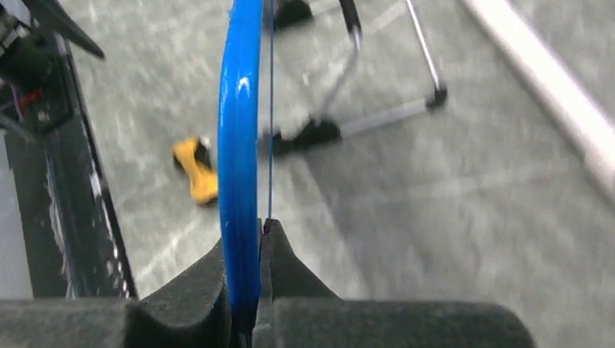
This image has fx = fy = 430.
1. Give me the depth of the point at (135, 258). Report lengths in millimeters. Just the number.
438
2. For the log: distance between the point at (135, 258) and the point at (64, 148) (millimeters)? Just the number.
197
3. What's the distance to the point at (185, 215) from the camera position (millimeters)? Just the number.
436
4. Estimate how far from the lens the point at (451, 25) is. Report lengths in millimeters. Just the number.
415
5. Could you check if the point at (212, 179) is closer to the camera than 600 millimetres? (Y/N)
Y
